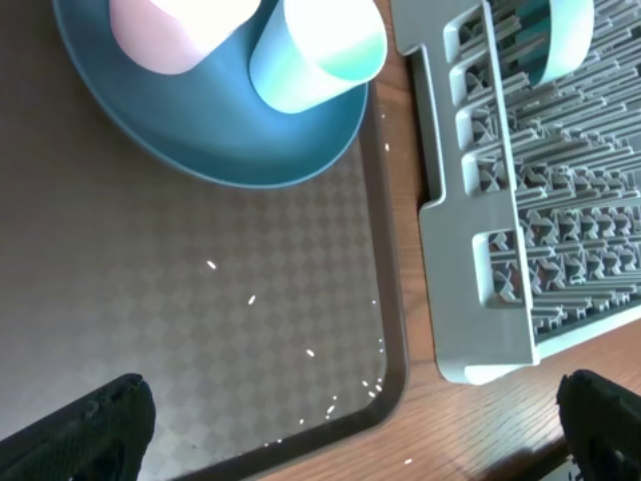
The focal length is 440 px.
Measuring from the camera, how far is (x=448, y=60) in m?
0.375

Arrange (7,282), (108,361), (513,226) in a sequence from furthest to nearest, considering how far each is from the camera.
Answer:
(513,226) → (108,361) → (7,282)

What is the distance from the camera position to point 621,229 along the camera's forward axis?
60.2 centimetres

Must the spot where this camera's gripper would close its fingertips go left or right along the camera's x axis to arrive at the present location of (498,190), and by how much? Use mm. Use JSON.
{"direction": "right", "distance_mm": 138}

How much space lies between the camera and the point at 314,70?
0.262 meters

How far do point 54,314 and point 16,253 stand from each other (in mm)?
38

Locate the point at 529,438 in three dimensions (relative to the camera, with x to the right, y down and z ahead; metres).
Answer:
(0.234, 0.222, 0.467)

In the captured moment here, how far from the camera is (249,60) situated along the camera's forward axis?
0.328 meters

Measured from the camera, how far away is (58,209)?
0.844 ft

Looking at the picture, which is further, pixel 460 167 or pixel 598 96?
pixel 598 96

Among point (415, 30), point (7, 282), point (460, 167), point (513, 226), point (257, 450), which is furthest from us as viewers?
point (415, 30)

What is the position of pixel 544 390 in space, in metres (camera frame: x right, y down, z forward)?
(0.265, 0.178, 0.492)

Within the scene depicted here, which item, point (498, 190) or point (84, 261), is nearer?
point (84, 261)

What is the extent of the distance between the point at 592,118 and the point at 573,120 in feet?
0.173

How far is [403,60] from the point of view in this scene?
0.428 metres

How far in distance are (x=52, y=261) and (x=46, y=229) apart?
18mm

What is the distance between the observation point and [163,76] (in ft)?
0.964

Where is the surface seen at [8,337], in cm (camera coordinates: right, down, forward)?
(-16.4, 5.1, 23.9)

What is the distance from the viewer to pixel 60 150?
26.2 centimetres

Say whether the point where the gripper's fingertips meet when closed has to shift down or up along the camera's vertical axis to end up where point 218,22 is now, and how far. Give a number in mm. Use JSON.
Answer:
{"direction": "up", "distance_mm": 147}

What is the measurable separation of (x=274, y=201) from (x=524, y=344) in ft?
0.735

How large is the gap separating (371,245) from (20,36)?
0.896 ft

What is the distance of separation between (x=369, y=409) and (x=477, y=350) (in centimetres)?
10.5

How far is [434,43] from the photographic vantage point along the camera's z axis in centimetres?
38.5

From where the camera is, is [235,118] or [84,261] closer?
[84,261]

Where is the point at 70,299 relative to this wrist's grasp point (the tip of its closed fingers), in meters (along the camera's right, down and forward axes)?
(-0.147, 0.000, 0.160)

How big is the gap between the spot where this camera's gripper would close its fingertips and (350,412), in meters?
0.270
